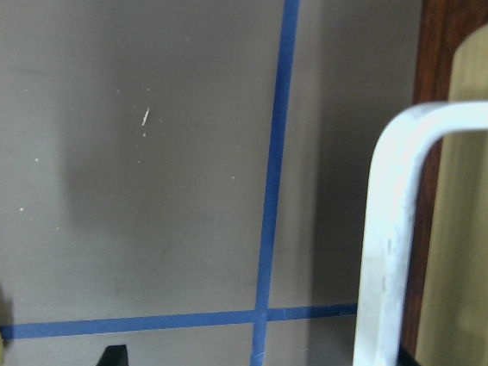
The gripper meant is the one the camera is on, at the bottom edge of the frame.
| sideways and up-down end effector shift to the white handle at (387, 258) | right: 4.7 centimetres and up: 4.2 centimetres |
